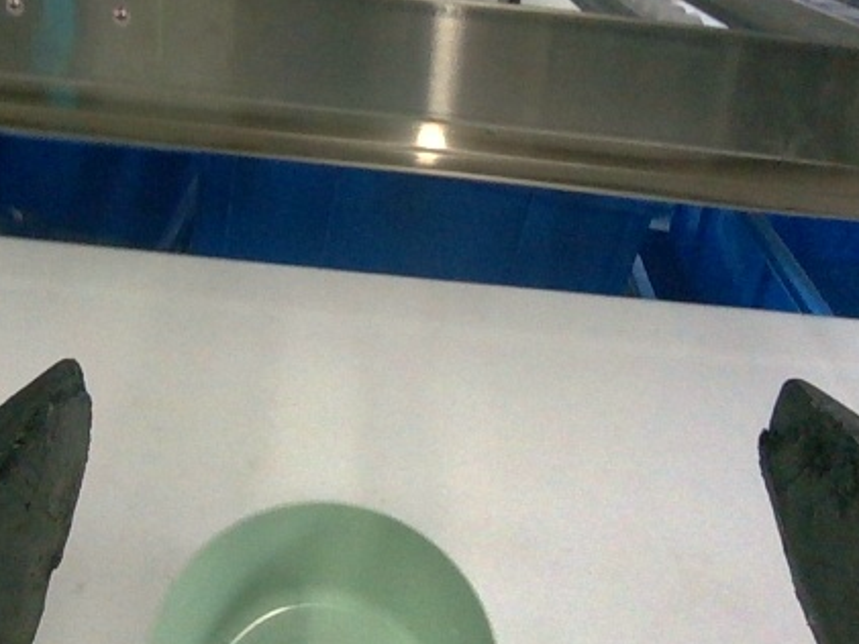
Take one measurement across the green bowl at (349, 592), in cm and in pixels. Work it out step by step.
Actual span ≈ 11.4 cm
Edges: (170, 592), (474, 592)
Span in pixels = 474 - 170 = 304 px
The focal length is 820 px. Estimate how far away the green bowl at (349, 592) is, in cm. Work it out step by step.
Distance from the camera = focal length * actual span / span in pixels = 820 * 11.4 / 304 = 30.8 cm
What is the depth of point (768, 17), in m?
0.597
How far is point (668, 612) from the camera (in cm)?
35.2
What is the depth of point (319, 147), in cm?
43.0
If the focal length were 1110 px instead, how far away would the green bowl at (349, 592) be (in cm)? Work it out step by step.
Distance from the camera = focal length * actual span / span in pixels = 1110 * 11.4 / 304 = 41.6 cm
